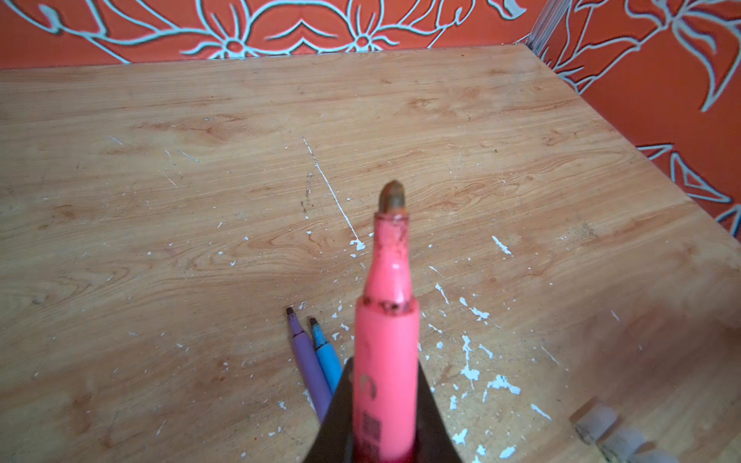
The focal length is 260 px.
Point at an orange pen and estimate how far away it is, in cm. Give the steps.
Pixel: (387, 307)
Edges: (355, 320), (419, 322)
Apparent span = √((419 − 355)² + (322 − 320)²) = 64 px
Physical span ≈ 1.4 cm
Distance from the camera = focal length × physical span / apparent span = 260 × 1.4 / 64 = 5.7 cm
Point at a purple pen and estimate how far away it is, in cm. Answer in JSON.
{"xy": [310, 367], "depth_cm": 21.6}
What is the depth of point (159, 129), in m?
0.331
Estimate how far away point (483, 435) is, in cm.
21.8
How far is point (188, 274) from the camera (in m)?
0.249
